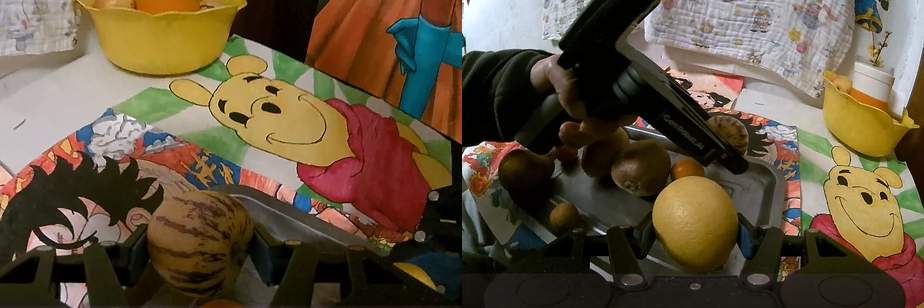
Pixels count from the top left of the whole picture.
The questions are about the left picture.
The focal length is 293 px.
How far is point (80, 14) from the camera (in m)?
0.334
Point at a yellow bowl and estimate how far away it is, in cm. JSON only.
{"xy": [164, 44], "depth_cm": 30.0}
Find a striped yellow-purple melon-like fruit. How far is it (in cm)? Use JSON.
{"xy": [199, 237], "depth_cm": 12.1}
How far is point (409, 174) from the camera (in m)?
0.262
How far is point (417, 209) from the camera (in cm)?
22.7
